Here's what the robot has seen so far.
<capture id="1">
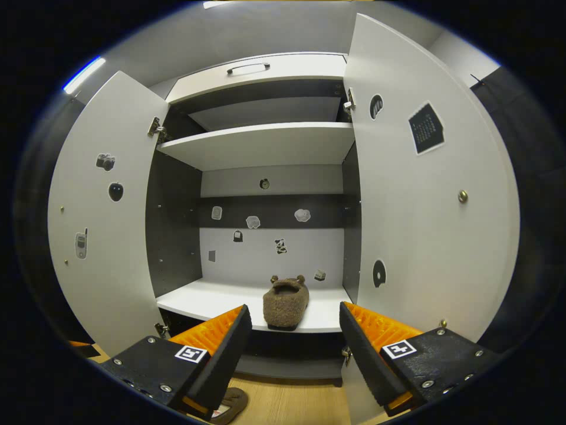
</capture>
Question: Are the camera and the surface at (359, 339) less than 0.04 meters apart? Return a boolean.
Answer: False

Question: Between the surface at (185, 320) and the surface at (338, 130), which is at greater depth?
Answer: surface at (185, 320)

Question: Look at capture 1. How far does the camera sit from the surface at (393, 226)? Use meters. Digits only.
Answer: 0.18

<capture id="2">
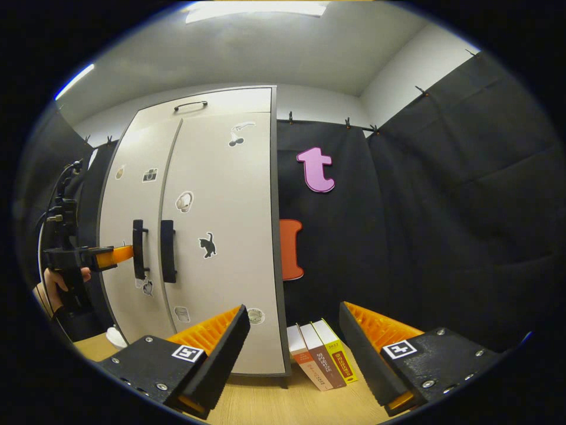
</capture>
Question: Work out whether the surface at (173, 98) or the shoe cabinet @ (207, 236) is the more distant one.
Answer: surface at (173, 98)

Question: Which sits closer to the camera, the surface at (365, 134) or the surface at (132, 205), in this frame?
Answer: surface at (132, 205)

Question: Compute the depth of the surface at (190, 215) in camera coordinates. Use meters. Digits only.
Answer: 0.36

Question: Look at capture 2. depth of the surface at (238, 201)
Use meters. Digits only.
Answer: 0.37

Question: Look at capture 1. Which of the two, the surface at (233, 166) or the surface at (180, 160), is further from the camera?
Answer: surface at (233, 166)

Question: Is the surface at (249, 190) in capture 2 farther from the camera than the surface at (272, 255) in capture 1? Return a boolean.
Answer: False

